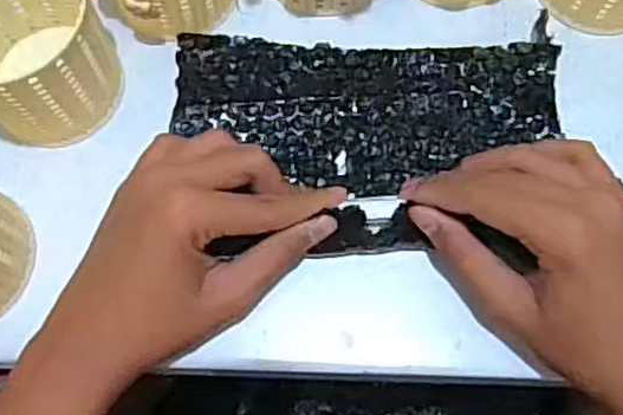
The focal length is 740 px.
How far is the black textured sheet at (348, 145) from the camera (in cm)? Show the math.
Opposite edges: (170, 130), (561, 130)
Actual size: about 22.6 cm
Apparent size = 561 - 170 = 391 px
Depth = focal length * actual size / apparent size = 740 * 22.6 / 391 = 42.8 cm
